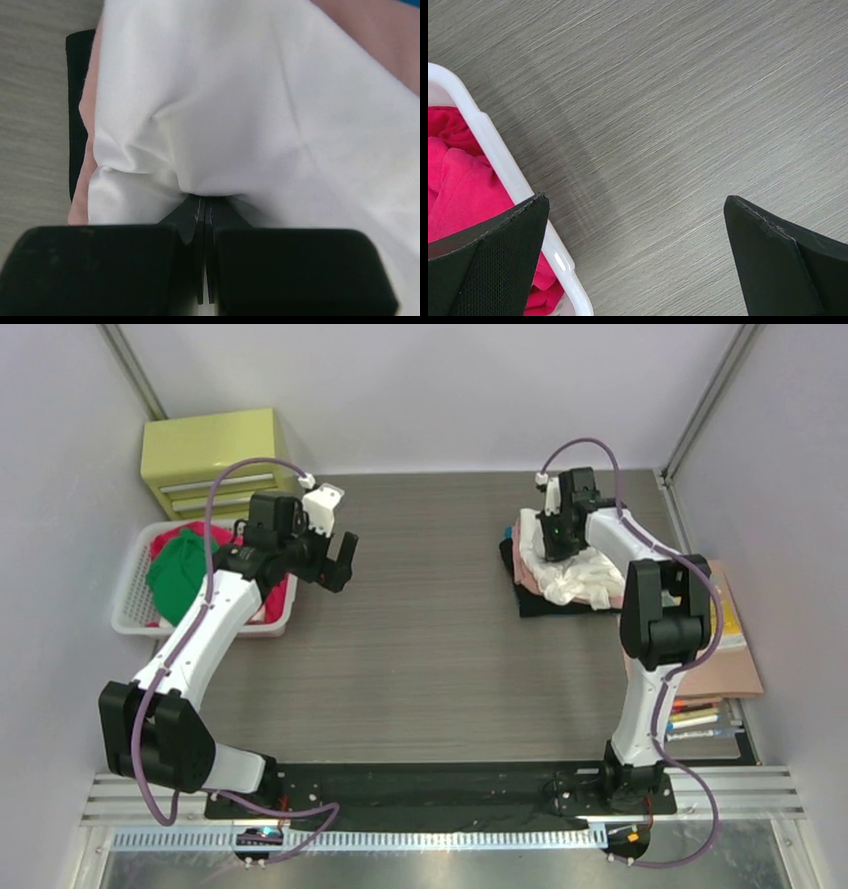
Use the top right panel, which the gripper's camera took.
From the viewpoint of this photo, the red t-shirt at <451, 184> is 9.2 in away.
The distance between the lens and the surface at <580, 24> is 13.0 in.
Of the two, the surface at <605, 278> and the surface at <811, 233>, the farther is the surface at <605, 278>.
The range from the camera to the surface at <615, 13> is 12.9 in.
